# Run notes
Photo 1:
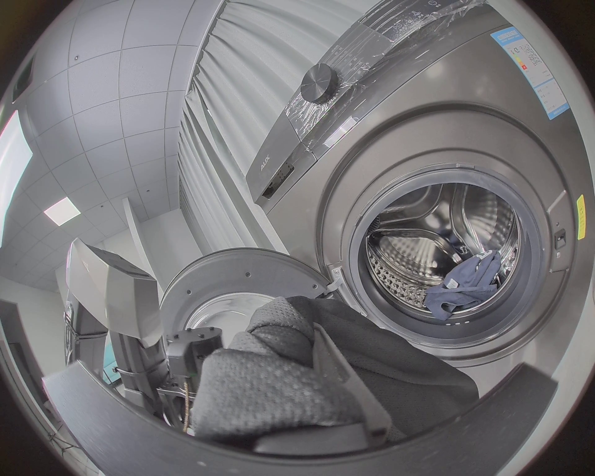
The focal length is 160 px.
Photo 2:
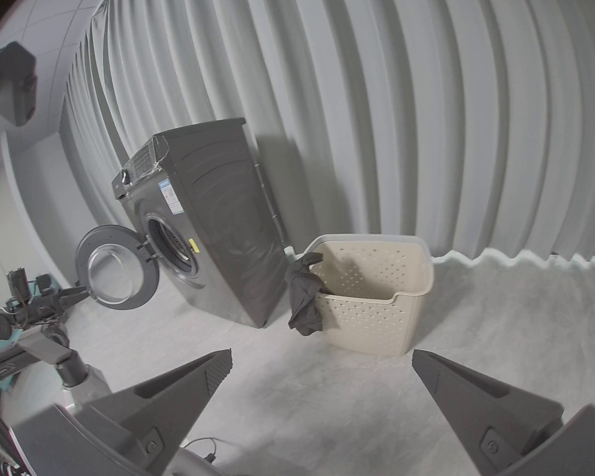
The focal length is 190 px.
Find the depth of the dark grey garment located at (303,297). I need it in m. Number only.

0.486

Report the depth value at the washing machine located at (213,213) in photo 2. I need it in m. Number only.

0.641

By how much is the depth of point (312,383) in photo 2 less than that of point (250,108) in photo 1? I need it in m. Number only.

0.373

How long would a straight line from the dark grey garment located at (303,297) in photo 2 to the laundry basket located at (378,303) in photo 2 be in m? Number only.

0.192

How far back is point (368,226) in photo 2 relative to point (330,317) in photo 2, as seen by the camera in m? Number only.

0.397

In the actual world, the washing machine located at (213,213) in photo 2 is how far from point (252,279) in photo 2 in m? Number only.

0.320

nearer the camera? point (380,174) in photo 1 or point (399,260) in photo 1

point (380,174) in photo 1

